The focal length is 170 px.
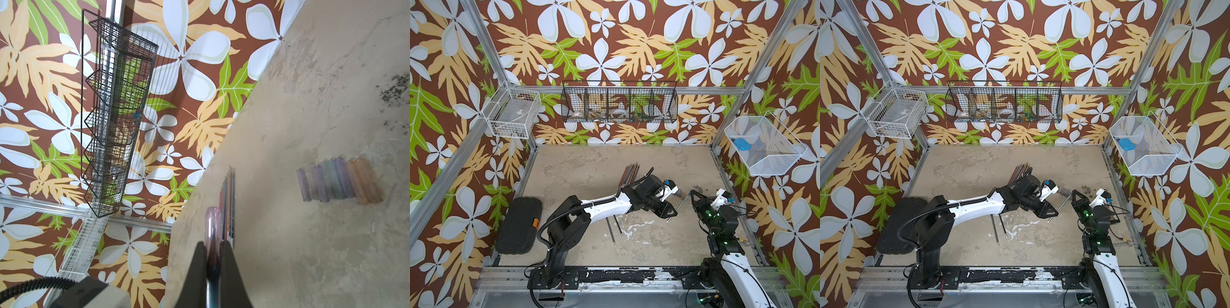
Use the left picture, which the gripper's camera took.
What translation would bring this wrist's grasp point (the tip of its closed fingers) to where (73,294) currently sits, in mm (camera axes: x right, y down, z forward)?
(-102, 47, 37)

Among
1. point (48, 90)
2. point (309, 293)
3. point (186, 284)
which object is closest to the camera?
point (186, 284)

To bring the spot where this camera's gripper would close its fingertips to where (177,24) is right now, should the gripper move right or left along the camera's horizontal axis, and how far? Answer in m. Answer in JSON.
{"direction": "left", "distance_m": 0.073}

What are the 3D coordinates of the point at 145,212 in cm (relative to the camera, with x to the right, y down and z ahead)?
(-31.6, 29.2, 93.9)

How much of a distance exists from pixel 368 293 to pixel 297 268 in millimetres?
82

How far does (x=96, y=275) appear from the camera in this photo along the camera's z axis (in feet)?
2.50

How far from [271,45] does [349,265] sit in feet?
1.60

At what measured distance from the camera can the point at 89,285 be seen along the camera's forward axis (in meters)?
0.14

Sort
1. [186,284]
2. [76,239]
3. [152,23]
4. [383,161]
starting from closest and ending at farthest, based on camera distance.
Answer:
[186,284] < [383,161] < [152,23] < [76,239]

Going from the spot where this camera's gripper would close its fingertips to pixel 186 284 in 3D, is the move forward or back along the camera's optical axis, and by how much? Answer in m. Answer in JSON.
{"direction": "back", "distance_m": 0.029}

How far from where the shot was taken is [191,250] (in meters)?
0.60

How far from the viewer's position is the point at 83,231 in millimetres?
752

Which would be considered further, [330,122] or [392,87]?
[330,122]

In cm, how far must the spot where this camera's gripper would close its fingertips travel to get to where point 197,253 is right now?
1.5

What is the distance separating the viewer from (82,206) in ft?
2.88

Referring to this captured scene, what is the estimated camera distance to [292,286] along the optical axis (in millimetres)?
235

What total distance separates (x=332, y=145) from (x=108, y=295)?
0.29 meters

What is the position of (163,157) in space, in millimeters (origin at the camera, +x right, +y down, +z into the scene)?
(-169, 15, 707)

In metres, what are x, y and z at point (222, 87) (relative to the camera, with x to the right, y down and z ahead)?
(0.055, -0.195, 0.537)

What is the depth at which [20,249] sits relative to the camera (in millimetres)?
719

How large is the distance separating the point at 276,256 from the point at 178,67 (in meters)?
0.48

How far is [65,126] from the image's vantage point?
0.59 m

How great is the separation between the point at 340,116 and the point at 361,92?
34mm

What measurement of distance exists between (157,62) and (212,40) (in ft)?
0.52

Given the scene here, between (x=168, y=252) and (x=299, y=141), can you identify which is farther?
(x=168, y=252)

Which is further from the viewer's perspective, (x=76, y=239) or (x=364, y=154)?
(x=76, y=239)

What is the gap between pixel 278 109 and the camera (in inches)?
14.32
